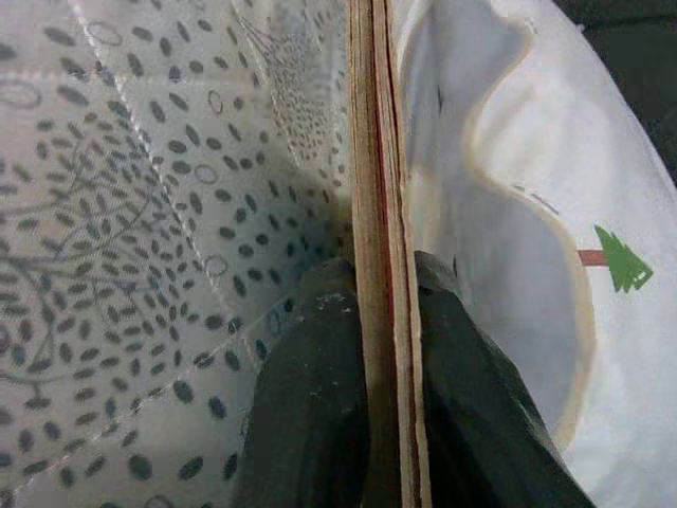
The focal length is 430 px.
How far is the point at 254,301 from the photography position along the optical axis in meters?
0.147

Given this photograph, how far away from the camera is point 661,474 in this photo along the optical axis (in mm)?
196

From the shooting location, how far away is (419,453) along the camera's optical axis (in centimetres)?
6.1

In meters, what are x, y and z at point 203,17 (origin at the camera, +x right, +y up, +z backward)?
(-0.052, 0.090, -0.162)

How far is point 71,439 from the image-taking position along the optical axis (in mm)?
93

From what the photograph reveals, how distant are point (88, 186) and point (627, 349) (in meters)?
0.235

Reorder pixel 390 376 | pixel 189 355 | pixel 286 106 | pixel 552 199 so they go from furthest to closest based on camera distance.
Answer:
1. pixel 552 199
2. pixel 286 106
3. pixel 189 355
4. pixel 390 376

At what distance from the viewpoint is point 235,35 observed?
0.175 meters

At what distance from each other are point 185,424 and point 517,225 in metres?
0.217

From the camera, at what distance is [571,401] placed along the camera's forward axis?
0.209 m

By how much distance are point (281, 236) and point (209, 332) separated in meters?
0.053

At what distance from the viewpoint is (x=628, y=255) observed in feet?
0.748

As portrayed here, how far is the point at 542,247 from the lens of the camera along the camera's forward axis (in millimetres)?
246

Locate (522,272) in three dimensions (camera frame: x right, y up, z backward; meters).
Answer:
(0.104, -0.010, -0.248)

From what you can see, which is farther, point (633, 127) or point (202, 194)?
point (633, 127)

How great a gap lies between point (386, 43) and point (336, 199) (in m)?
0.138

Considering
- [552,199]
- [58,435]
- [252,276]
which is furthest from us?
[552,199]

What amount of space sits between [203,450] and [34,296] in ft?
0.189

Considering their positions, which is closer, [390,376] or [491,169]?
[390,376]

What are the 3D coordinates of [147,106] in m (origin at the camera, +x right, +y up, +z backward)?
(-0.059, 0.045, -0.131)

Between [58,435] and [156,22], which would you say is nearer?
[58,435]

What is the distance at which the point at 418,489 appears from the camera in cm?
6.1

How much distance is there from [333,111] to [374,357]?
0.655 feet
